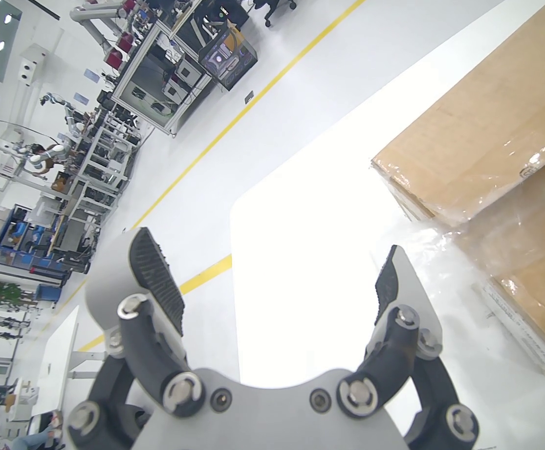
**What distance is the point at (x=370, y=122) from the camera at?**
19.1 in

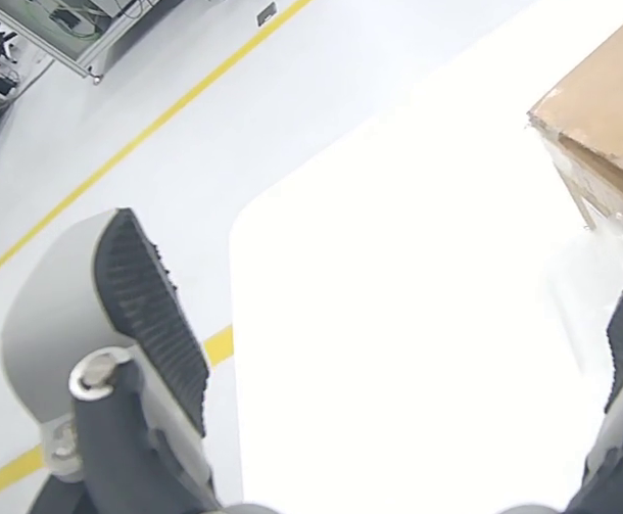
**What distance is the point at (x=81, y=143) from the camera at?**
129.5 in

